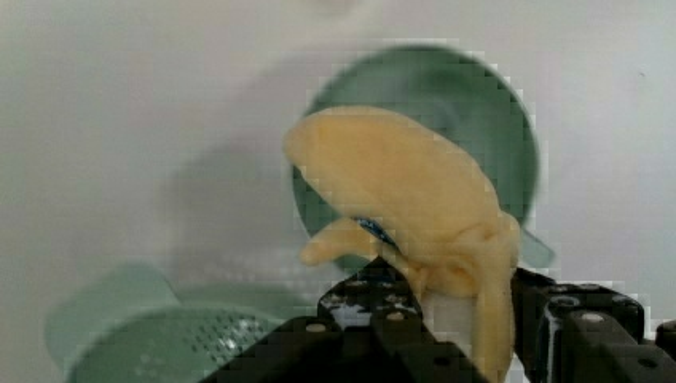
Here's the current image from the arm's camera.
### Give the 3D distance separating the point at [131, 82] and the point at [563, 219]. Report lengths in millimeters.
About 288 mm apart.

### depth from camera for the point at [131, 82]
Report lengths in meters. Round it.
Close to 0.32 m.

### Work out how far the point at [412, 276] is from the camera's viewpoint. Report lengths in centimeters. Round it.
15 cm, roughly.

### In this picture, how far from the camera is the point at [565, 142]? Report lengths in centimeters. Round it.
Roughly 31 cm.

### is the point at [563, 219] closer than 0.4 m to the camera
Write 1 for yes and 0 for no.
1

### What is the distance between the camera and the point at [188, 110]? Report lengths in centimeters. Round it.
32 cm from the camera.

